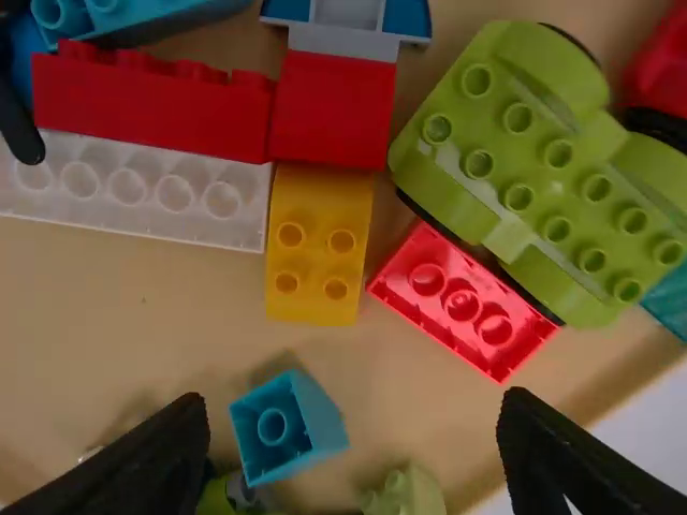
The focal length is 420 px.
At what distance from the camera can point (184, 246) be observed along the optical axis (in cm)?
16.0

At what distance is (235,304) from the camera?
16.7 cm

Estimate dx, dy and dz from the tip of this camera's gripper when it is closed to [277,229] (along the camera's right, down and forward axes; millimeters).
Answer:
(-25, -45, 40)

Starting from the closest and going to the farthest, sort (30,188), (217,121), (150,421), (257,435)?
(150,421), (217,121), (30,188), (257,435)

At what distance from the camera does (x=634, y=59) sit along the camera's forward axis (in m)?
0.127

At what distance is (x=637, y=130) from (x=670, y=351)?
3.48 inches

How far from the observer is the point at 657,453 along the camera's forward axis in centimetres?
17.9

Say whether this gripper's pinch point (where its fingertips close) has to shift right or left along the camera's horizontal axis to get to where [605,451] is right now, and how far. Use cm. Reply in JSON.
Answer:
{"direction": "right", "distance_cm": 3.9}

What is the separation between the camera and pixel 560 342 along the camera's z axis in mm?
162

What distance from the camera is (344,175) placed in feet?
0.427

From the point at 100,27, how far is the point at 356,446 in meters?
0.179

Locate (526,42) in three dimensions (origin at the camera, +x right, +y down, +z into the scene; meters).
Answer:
(0.047, -0.059, 0.111)

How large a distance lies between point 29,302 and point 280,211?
0.121 meters

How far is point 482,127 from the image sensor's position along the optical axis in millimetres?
118

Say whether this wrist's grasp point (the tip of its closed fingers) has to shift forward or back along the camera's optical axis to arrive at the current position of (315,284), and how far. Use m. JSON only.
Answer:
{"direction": "forward", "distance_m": 0.045}

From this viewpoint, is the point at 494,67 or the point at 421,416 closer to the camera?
the point at 494,67

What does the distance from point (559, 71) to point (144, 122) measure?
0.371ft

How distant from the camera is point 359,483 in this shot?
191mm

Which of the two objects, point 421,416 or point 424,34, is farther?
point 421,416

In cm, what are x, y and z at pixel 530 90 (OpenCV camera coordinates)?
(4.9, -4.7, 11.5)

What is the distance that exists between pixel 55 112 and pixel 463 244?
0.429 ft

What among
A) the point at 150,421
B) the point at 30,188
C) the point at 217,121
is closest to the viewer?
the point at 150,421

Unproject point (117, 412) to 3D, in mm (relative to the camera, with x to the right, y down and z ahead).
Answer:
(-106, 68, 186)

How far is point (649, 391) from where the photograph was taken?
0.170 metres

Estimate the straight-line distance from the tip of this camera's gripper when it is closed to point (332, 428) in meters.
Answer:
0.076

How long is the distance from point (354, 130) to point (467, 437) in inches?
5.39

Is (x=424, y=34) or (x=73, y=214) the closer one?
(x=424, y=34)
